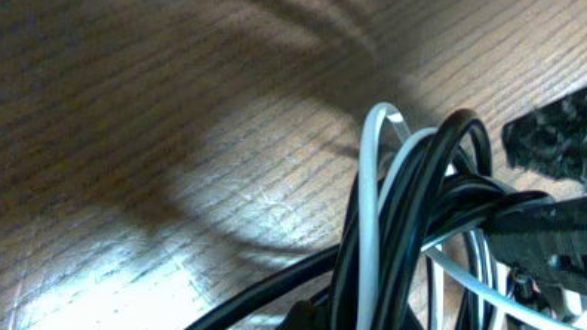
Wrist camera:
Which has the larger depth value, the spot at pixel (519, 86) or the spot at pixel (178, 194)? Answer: The spot at pixel (519, 86)
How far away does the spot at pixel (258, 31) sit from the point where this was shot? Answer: Approximately 13.0 centimetres
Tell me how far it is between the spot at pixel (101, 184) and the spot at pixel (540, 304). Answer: Approximately 11.6 centimetres
